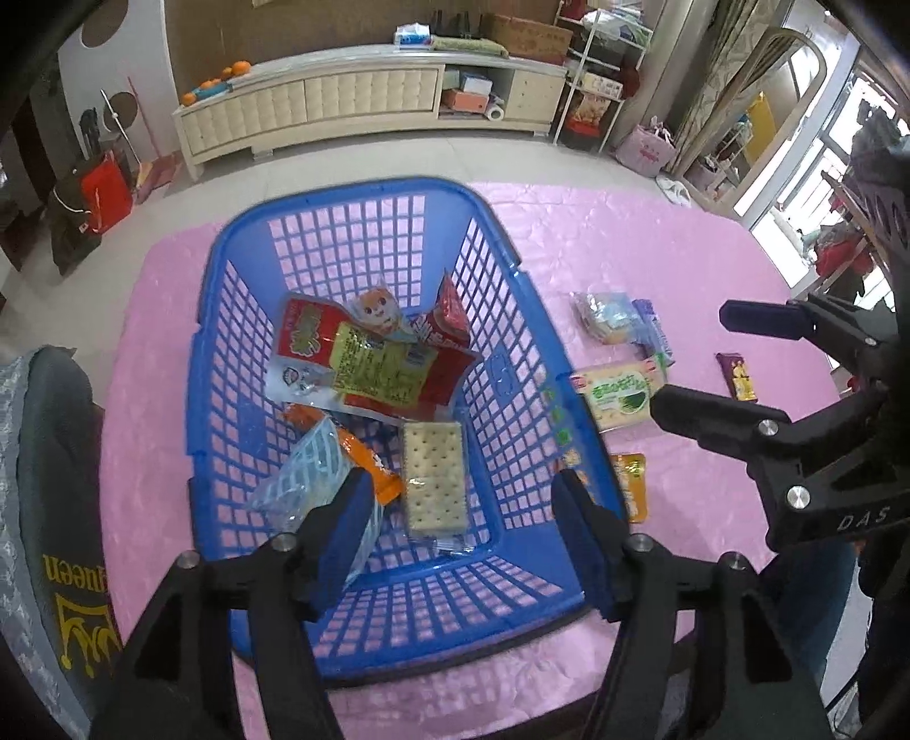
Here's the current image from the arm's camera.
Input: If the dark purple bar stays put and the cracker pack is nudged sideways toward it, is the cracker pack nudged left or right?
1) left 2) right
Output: 2) right
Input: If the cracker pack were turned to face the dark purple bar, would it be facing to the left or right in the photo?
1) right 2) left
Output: 1) right
